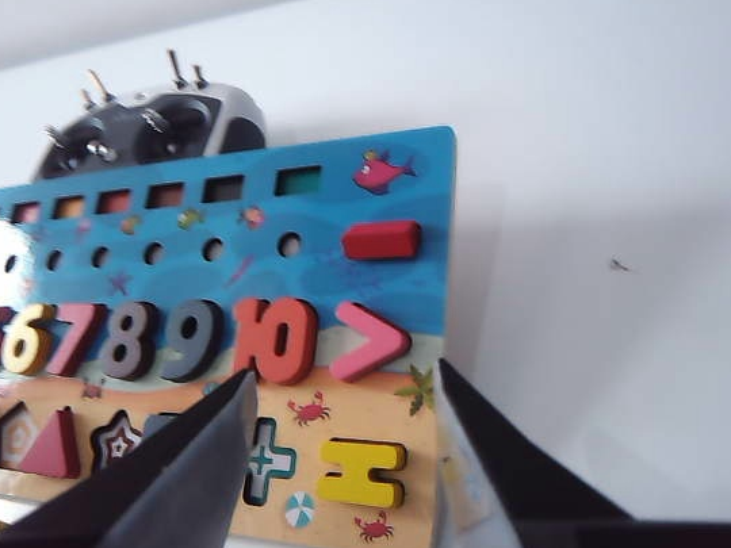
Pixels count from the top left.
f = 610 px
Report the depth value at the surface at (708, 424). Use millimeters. 226
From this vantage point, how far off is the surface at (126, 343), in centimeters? 30.8
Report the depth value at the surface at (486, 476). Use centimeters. 7.5
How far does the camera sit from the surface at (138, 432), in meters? 0.300
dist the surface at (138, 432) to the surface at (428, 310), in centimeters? 15.6
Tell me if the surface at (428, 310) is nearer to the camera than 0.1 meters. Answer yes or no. no
